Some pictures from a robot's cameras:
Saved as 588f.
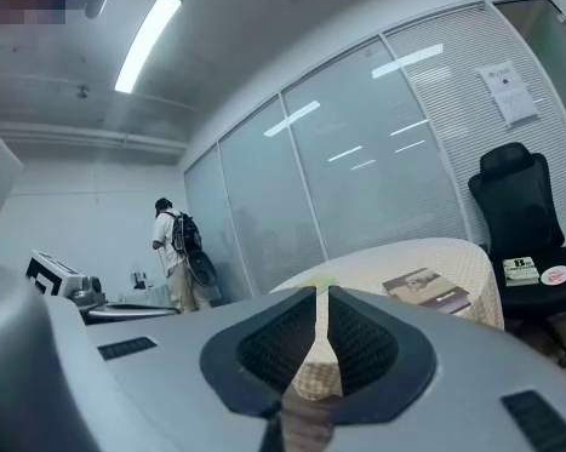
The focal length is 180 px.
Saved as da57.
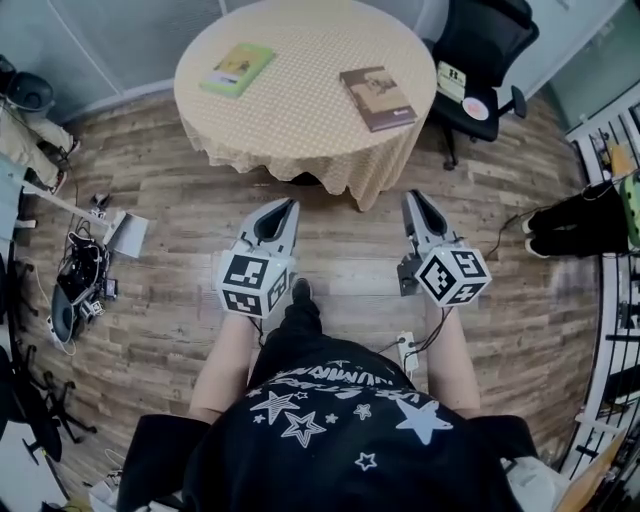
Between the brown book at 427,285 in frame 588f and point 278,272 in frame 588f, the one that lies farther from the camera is point 278,272 in frame 588f.
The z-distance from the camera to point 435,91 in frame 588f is 76.1 centimeters.
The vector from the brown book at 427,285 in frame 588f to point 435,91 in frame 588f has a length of 130.3 centimeters.
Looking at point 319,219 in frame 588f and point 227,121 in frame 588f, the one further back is point 227,121 in frame 588f.
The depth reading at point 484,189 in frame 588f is 65.7 centimeters.
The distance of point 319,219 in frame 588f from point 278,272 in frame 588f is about 72.4 centimeters.
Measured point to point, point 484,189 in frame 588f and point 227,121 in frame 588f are 260.1 centimeters apart.
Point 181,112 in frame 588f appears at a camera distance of 263.5 centimeters.
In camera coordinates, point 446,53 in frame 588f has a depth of 61.6 centimeters.
